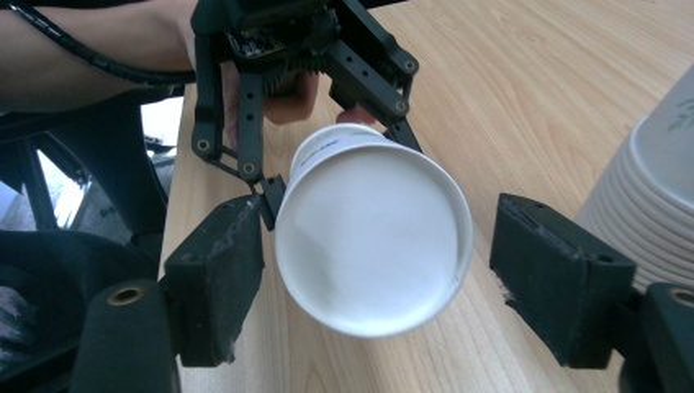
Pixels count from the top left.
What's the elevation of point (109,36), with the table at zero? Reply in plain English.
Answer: Its height is 12.3 cm.
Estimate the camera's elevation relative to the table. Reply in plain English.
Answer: The camera is at 21.5 cm.
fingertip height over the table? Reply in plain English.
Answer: The drop is 12.4 cm.
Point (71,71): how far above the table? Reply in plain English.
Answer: It's 10.1 cm up.
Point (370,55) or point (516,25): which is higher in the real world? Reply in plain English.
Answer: It's point (370,55).
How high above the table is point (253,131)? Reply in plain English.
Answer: Its height is 11.5 cm.
